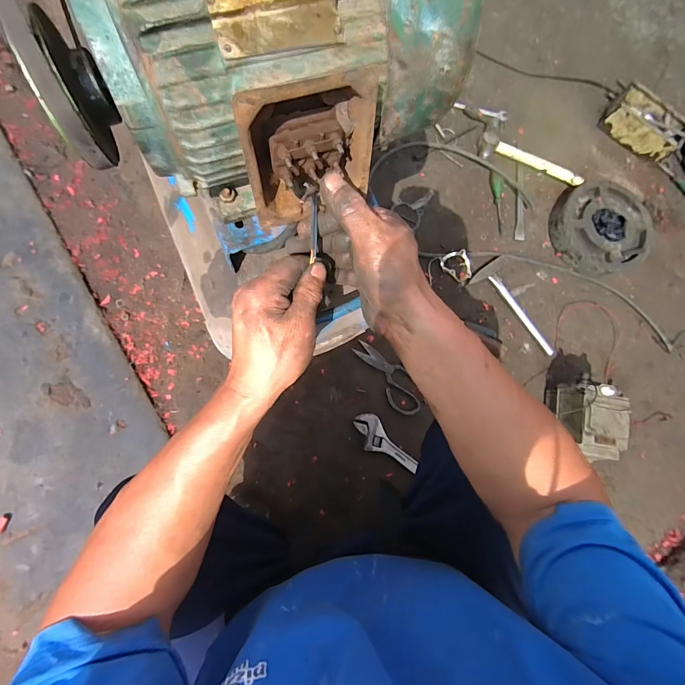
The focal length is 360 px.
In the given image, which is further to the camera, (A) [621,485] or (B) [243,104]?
(A) [621,485]

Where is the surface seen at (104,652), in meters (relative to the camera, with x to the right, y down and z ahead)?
(-0.159, 0.207, 0.238)

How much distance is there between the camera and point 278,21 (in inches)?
8.54

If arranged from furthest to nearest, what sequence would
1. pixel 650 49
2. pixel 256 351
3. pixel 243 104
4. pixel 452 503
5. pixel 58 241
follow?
1. pixel 650 49
2. pixel 58 241
3. pixel 452 503
4. pixel 256 351
5. pixel 243 104

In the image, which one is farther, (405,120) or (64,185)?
(64,185)

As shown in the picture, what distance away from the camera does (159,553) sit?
26.9cm

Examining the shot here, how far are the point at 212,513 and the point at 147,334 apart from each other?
19.08 inches

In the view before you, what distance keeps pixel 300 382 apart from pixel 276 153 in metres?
0.523

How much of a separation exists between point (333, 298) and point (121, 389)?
0.476 m

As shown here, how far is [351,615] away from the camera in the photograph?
29.9 centimetres

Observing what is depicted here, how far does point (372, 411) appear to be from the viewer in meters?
0.741

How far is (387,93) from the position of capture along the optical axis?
269 millimetres

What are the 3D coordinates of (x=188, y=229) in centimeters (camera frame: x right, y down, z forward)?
(-18.3, -13.4, 42.1)

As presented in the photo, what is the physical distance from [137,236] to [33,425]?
382 millimetres

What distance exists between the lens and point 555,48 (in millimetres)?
946

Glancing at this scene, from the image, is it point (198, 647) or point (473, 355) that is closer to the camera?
point (473, 355)

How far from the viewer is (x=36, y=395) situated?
602 millimetres

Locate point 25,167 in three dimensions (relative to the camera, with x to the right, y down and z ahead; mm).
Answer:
(-579, -319, 649)

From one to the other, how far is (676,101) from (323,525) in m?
1.463

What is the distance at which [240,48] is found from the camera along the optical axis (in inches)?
8.46

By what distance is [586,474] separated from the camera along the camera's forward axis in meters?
0.299

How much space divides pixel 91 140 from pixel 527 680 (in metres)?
0.439

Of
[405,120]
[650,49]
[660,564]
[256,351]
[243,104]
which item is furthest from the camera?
[650,49]
